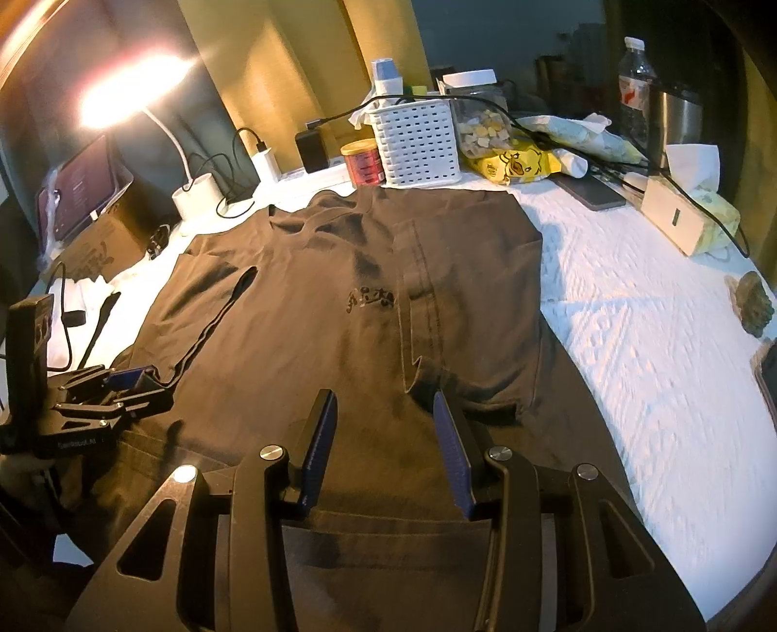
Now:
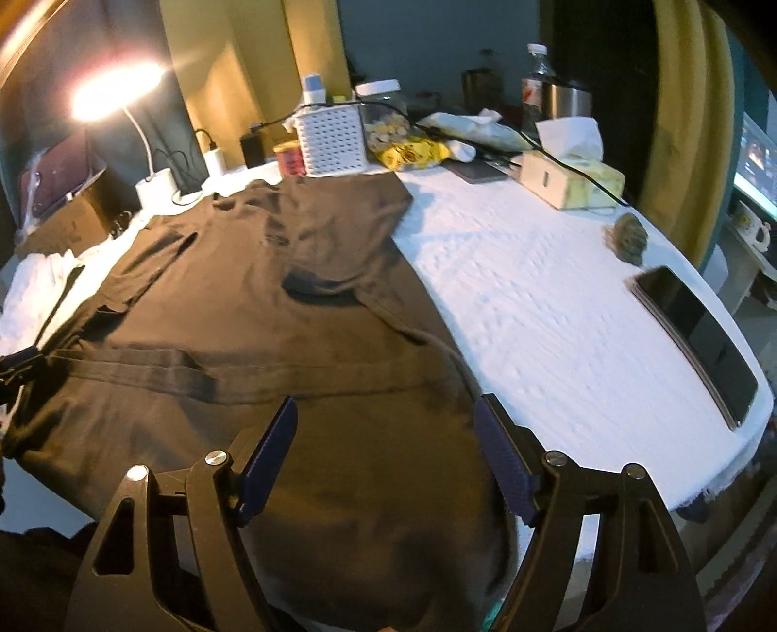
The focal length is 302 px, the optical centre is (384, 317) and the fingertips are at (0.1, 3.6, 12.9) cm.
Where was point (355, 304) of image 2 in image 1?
[512, 425]
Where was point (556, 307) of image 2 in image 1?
[706, 413]
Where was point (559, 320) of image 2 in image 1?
[708, 432]
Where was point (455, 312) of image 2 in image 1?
[624, 432]
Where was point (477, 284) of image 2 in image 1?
[639, 386]
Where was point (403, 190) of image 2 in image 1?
[527, 222]
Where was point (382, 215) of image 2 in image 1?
[519, 270]
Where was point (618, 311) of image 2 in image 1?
[749, 411]
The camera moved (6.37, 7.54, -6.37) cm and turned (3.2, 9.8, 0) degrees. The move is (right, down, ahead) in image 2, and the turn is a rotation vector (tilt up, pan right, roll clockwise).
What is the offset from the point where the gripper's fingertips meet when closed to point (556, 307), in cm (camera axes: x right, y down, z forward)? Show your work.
In image 1: (706, 413)
Lens distortion: too large to triangulate
Estimated depth ~ 19.2 cm
Right of the camera ~ 12.4 cm
Down from the camera ~ -0.8 cm
From the fingertips = (right, down, depth) - fingertips = (12.4, -0.8, 19.2) - (0.1, 3.6, 12.9) = (12.3, -4.4, 6.3) cm
Is that point where the fingertips would close? no
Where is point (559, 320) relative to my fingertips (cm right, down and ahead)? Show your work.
In image 1: (708, 432)
Lens distortion: too large to triangulate
Estimated depth ~ 18.3 cm
Right of the camera ~ 12.1 cm
Down from the camera ~ 0.2 cm
From the fingertips = (right, down, depth) - fingertips = (12.1, 0.2, 18.3) - (0.1, 3.6, 12.9) = (12.0, -3.4, 5.4) cm
Is that point where the fingertips would close? no
